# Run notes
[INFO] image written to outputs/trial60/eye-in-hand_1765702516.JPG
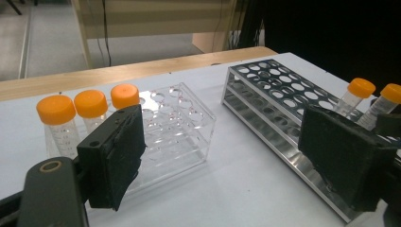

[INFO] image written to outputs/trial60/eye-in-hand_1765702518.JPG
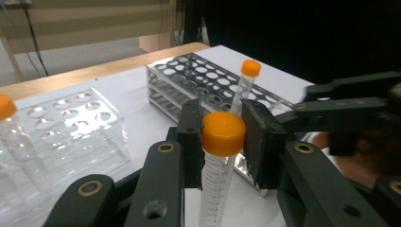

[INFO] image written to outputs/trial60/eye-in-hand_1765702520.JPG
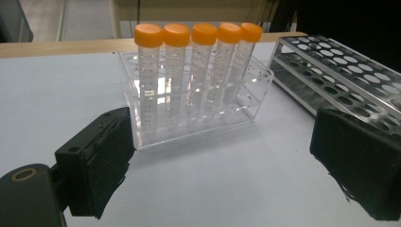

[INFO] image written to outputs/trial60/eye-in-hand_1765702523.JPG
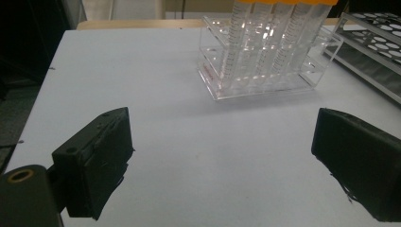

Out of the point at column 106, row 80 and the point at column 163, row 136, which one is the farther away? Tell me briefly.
Farther: the point at column 106, row 80

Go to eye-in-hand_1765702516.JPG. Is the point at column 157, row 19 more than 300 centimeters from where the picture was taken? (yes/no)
no

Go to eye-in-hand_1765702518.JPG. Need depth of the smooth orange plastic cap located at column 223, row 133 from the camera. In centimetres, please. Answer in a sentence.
I'd estimate 9 centimeters.

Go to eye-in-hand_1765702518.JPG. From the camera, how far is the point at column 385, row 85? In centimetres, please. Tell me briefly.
Estimated at 13 centimeters.

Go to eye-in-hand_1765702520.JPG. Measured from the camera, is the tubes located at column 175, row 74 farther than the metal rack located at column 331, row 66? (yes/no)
no

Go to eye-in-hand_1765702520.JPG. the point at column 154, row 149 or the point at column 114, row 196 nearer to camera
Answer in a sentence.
I'd say the point at column 114, row 196.

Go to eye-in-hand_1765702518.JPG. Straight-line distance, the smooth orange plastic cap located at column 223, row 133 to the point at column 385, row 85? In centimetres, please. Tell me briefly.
About 12 centimeters apart.

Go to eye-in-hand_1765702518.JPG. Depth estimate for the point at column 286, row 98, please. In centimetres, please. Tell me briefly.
Around 43 centimeters.

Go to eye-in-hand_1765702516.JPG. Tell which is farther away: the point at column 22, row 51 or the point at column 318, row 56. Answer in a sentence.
It would be the point at column 22, row 51.

